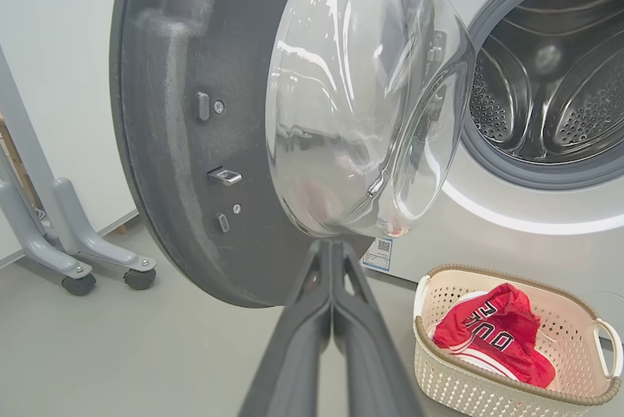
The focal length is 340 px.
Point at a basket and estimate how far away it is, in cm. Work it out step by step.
Location: (511, 404)
Opposite edges: (414, 328), (619, 379)
Span in the image = sqrt((619 - 414)^2 + (379 - 328)^2) = 211 px
Real span ≈ 27.5 cm
Depth = focal length * real span / span in the image = 340 * 27.5 / 211 = 44.3 cm
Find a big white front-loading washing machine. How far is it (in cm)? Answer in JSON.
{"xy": [612, 170], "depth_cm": 50.6}
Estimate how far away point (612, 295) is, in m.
0.580
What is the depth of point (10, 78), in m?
0.611
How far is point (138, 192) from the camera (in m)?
0.207
